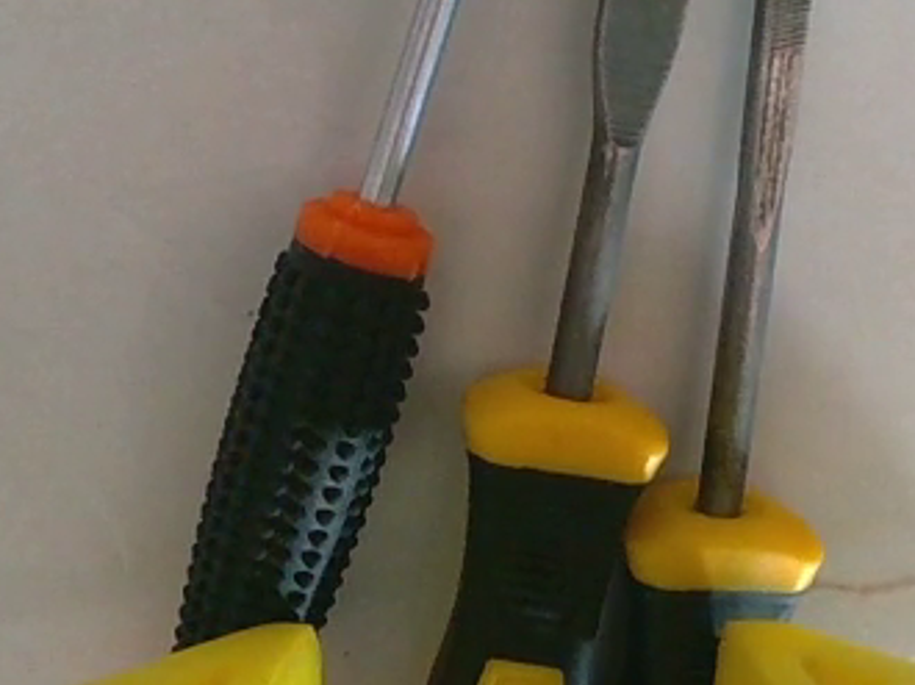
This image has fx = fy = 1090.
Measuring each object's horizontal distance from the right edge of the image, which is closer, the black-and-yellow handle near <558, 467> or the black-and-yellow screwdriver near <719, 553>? the black-and-yellow screwdriver
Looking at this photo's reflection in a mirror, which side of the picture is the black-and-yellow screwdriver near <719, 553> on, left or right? left
